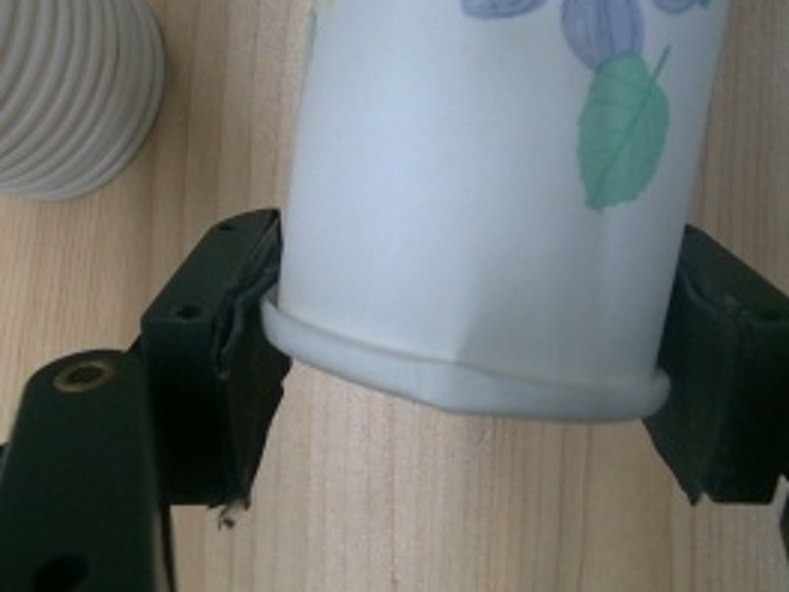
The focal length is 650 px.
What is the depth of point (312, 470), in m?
0.170
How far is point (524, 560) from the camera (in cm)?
15.5
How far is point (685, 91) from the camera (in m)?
0.071
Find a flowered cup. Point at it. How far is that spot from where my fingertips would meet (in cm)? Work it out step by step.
Where the fingertips would meet: pixel (464, 312), depth ≈ 11.4 cm
Flowered cup: pixel (518, 37), depth ≈ 6.7 cm
Ahead = object depth − fingertip depth = 6.7 − 11.4 = -4.7 cm
Right of the fingertips ≈ 0.2 cm
Down from the fingertips ≈ -3.1 cm
Straight-line distance = √(ahead² + right² + down²) = √((-4.7)² + 0.2² + (-3.1)²) = 5.6 cm
